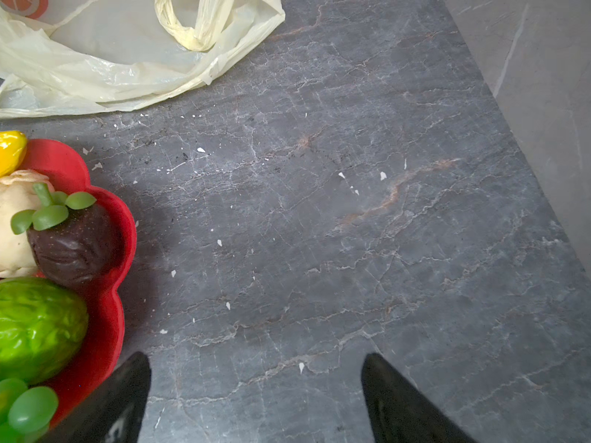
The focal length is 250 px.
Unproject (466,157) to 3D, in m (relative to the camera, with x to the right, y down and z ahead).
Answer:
(0.200, -0.071, 0.333)

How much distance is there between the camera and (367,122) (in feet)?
1.07

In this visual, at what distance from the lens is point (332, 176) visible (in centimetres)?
28.9

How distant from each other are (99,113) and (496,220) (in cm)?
46.5

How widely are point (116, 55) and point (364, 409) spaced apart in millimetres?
463

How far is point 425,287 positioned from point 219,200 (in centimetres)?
22.1

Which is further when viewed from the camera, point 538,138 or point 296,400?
point 538,138

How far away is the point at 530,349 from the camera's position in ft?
0.86

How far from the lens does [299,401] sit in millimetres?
208

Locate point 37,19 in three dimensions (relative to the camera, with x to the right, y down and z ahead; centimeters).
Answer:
(-35.5, -26.3, 29.1)

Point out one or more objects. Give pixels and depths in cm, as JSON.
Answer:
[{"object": "red dish", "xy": [111, 293], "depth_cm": 15.7}]

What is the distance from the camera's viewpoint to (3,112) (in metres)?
0.20

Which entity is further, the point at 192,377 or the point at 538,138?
the point at 538,138

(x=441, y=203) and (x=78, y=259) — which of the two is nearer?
(x=78, y=259)

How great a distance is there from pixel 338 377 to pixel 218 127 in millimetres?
271

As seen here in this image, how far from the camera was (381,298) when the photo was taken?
0.826ft

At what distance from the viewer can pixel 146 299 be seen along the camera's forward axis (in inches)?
8.18

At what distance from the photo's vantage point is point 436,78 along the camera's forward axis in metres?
0.38
